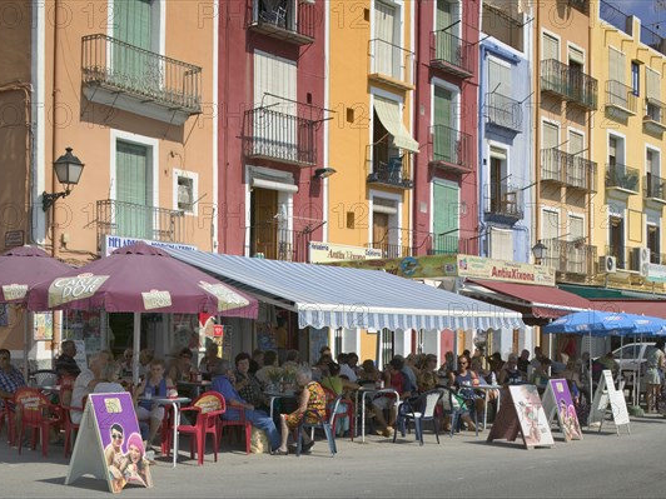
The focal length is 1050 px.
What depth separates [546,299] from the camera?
24389 mm

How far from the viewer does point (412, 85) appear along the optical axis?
27464 millimetres

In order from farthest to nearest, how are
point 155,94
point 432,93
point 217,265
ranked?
point 432,93 → point 155,94 → point 217,265

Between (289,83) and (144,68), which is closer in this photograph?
(144,68)

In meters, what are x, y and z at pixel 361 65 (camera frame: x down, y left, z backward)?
(-4.57, -0.70, -26.09)

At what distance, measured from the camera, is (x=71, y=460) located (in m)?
11.2

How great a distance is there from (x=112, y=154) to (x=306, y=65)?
21.4ft

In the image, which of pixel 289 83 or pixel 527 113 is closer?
pixel 289 83

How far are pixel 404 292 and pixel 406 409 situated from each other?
2589mm

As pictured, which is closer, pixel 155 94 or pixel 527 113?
pixel 155 94

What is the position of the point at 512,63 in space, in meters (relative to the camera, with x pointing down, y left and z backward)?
(-5.76, -5.55, -32.47)

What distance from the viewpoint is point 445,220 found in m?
29.1

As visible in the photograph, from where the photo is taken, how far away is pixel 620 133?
1504 inches

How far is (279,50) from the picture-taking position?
2391 centimetres

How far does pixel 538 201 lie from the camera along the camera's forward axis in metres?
33.5

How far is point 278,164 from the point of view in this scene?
77.6 feet

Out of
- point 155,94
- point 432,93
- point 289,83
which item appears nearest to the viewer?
point 155,94

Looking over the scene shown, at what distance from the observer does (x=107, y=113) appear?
19670mm

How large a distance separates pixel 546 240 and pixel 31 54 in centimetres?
1961

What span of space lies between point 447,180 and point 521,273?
4.60 metres

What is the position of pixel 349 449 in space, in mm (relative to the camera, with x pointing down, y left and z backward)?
(2965, -250, -15543)

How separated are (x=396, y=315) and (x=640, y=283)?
24352 mm

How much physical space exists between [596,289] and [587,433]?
14720 mm
